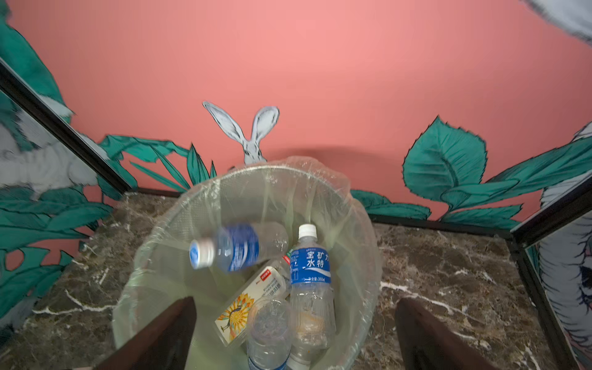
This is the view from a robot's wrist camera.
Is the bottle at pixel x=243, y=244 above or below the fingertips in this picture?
above

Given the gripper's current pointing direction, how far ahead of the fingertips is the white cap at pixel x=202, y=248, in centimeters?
roughly 16.9 cm

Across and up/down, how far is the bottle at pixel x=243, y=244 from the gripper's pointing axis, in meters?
0.075 m left, 0.129 m down

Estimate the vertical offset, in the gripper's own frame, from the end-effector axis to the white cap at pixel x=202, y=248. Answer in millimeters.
114 mm down

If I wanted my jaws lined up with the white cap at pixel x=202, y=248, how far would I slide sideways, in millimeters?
127 mm left

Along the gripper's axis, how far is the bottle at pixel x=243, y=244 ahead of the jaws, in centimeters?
roughly 19.5 cm

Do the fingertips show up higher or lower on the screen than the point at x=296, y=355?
higher

